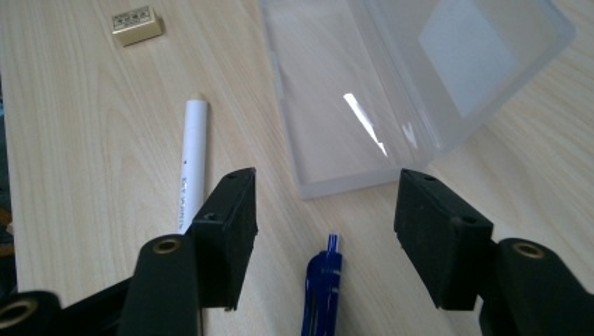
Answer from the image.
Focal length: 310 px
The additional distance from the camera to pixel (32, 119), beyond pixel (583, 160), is 4.0 centimeters.
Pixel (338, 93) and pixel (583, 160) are 14.1 centimeters apart.
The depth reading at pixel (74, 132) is 19.9 centimeters.
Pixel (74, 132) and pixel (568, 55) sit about 32.7 centimeters from each other.
